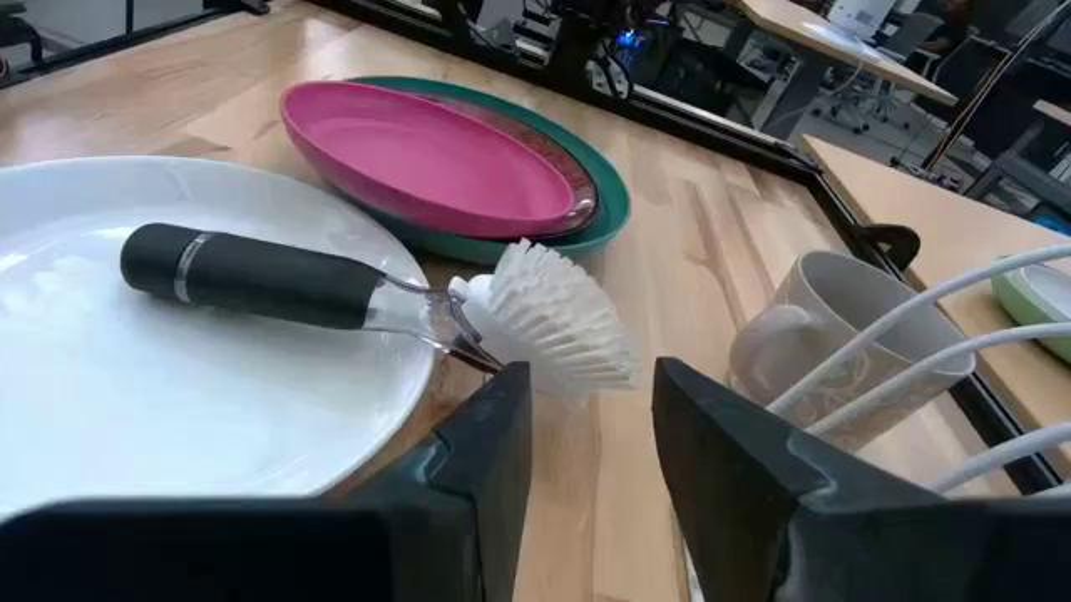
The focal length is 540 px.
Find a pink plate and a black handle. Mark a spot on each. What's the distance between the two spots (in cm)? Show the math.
Pink plate: pixel (414, 158), depth ≈ 39.9 cm
Black handle: pixel (243, 275), depth ≈ 24.2 cm
Gap across the image ≈ 10.3 cm
Depth gap = 39.9 - 24.2 = 15.7 cm
Distance = sqrt(gap across the image^2 + depth gap^2) = sqrt(10.3^2 + 15.7^2) = 18.8 cm
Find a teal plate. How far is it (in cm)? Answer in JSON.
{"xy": [471, 249], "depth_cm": 33.6}
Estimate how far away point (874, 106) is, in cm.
436.7
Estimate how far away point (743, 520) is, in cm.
6.7
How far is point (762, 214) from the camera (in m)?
0.615
